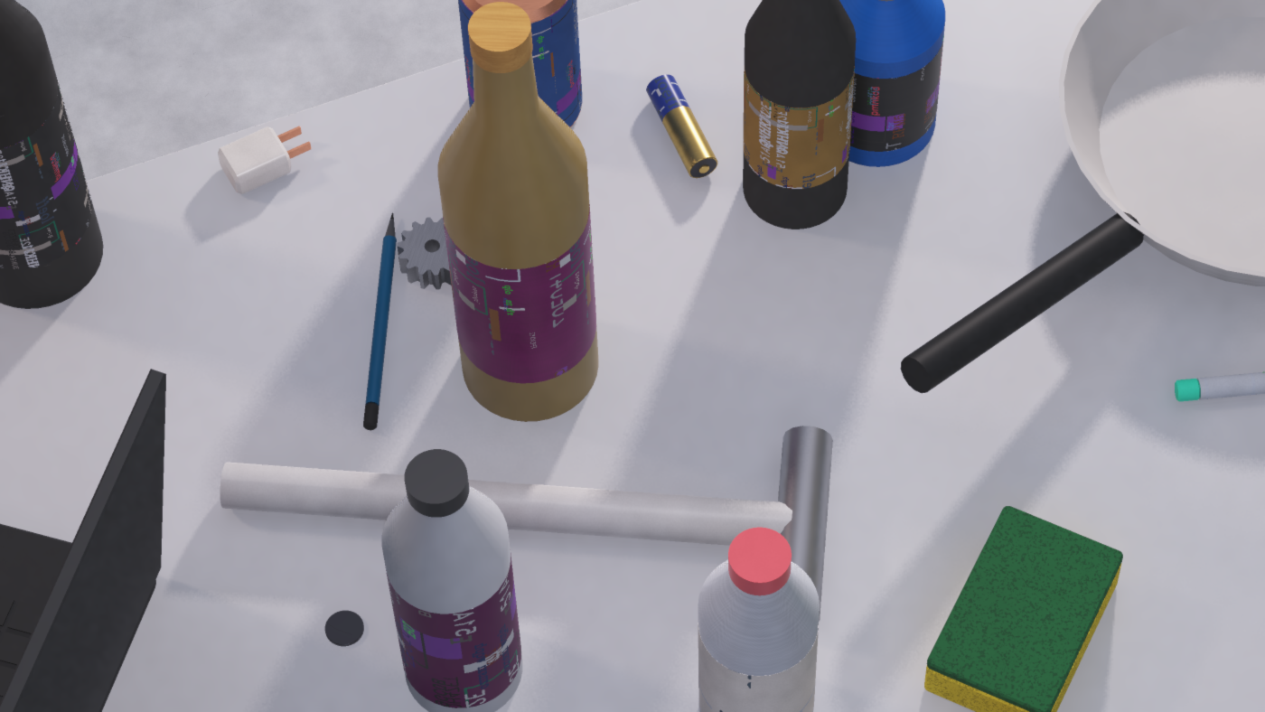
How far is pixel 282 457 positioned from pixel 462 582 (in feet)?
0.787

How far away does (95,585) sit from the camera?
5.056 feet

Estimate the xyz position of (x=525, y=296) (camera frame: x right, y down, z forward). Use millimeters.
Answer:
(-55, -31, 1671)

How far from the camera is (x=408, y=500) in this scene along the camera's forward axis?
1.534 m

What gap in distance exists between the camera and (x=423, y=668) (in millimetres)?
1639

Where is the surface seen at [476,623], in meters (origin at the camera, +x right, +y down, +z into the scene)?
(-0.077, 0.132, 1.596)

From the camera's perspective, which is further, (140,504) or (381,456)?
(381,456)

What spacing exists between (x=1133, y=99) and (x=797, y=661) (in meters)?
0.473

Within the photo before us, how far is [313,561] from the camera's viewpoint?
1733 mm

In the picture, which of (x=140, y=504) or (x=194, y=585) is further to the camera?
(x=194, y=585)

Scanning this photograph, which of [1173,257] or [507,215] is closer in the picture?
[507,215]

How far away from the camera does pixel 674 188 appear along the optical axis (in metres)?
1.858

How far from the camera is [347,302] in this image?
1821 millimetres

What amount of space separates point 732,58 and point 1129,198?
0.248 meters

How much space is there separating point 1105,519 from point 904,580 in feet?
0.377

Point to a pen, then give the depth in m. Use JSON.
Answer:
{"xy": [380, 328], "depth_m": 1.802}

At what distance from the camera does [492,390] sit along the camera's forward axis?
1759mm

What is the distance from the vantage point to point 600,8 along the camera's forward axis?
9.805ft
